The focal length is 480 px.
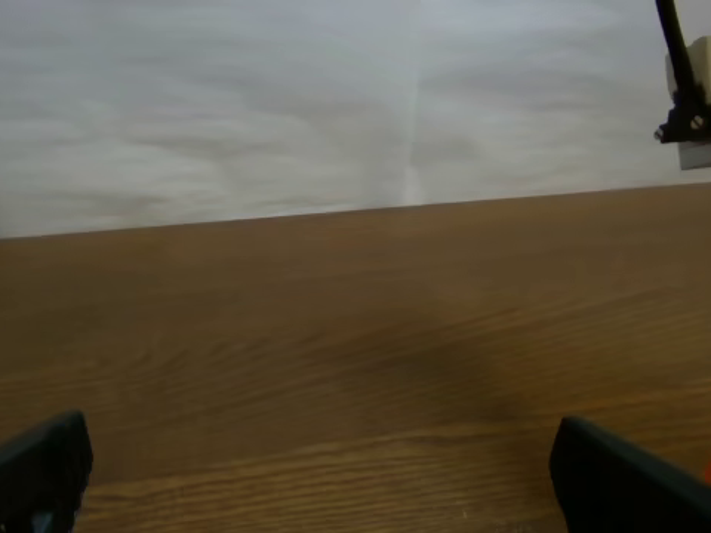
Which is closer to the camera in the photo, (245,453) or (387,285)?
(245,453)

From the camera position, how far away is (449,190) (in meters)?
0.700

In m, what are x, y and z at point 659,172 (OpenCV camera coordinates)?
(0.469, -0.146, 0.782)

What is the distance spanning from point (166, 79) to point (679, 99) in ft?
1.607

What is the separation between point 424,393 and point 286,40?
418 mm

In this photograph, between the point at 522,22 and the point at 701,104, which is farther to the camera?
the point at 522,22

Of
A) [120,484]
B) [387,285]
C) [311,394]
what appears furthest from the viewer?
[387,285]

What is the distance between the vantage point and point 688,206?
72.2 cm

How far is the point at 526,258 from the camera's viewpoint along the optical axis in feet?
1.849

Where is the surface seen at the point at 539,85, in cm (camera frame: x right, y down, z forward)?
(24.2, -24.0, 65.6)

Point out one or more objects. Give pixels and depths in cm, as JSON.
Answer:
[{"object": "white wall", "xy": [224, 104], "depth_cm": 55.9}]

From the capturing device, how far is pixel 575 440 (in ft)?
0.299

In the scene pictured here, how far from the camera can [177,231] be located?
1.955 ft

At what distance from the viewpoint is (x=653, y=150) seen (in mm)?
758

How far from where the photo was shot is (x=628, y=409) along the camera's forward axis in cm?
35.8

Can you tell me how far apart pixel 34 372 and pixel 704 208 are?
844 mm

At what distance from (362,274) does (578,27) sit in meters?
0.431

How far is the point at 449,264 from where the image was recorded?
1.780 feet
